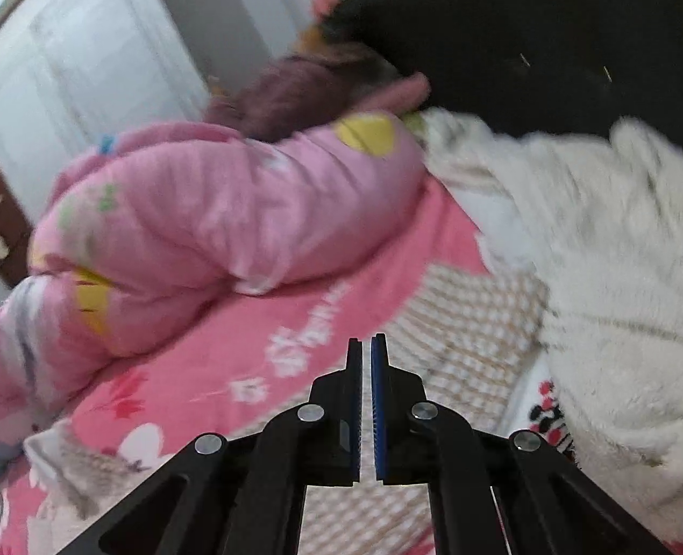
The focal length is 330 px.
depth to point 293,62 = 71cm
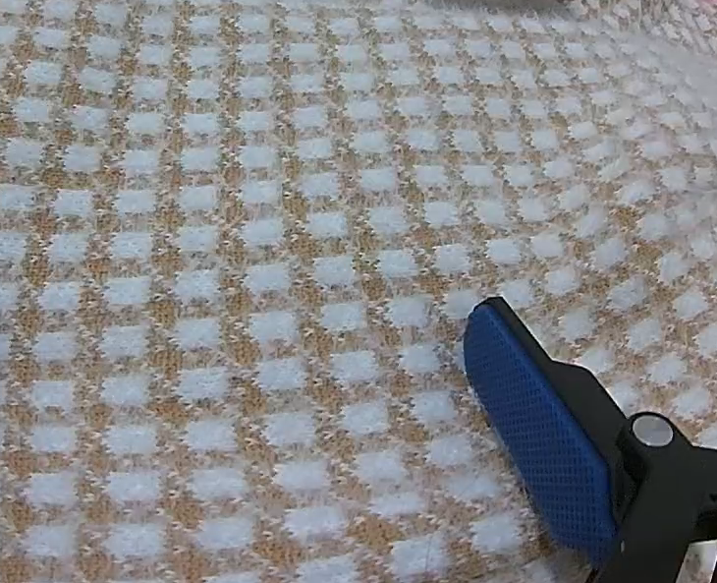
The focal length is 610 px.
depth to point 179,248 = 12cm
